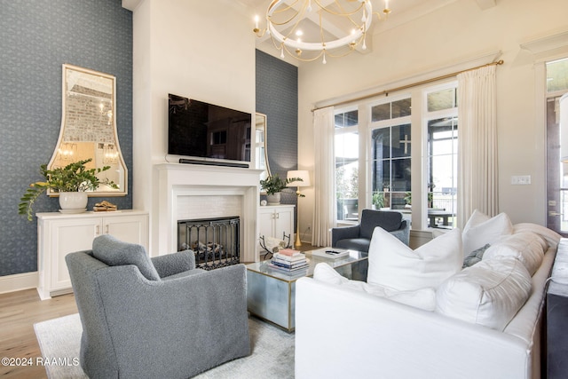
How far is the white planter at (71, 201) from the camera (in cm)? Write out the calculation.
Edges: (58, 202), (87, 202)
Actual span ≈ 30.3 cm
Span in pixels = 87 - 58 = 29 px
Focal length ≈ 310 px
Distance = focal length · actual span / span in pixels = 310 · 30.3 / 29 = 323.9 cm
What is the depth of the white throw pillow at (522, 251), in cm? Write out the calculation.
Edges: (490, 245), (542, 262)
Actual span ≈ 27.5 cm
Span in pixels = √((542 - 490)² + (262 - 245)²) = 55 px
Distance = focal length · actual span / span in pixels = 310 · 27.5 / 55 = 155.0 cm
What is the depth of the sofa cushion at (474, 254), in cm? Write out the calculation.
Edges: (462, 268), (490, 244)
Actual span ≈ 23.2 cm
Span in pixels = √((490 - 462)² + (268 - 244)²) = 37 px
Distance = focal length · actual span / span in pixels = 310 · 23.2 / 37 = 194.4 cm
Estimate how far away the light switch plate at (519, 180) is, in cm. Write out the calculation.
Edges: (511, 180), (531, 179)
Actual span ≈ 24.0 cm
Span in pixels = √((531 - 511)² + (180 - 179)²) = 20 px
Distance = focal length · actual span / span in pixels = 310 · 24.0 / 20 = 372.0 cm
